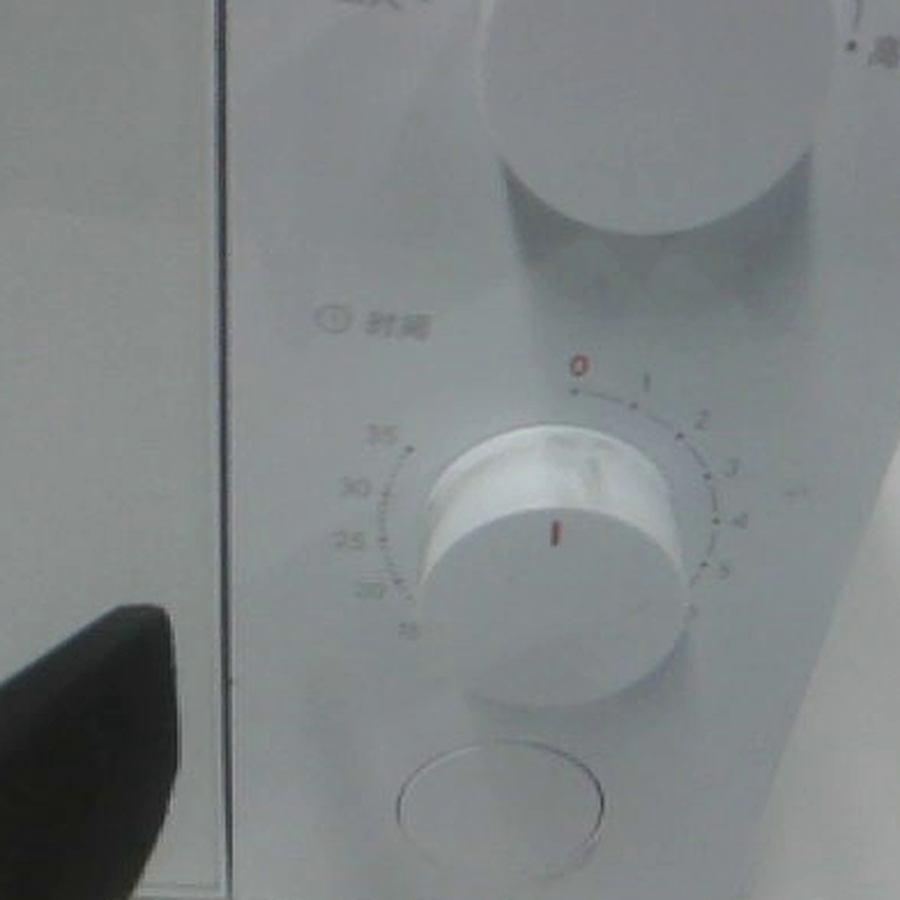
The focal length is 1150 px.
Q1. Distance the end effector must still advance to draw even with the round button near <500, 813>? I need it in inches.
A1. 2.2 inches

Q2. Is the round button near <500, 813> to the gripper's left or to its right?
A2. left

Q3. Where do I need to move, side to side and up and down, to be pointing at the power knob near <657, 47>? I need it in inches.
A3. right 0.4 inches, up 2.5 inches

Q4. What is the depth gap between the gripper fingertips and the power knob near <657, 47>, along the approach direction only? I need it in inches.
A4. 0.7 inches

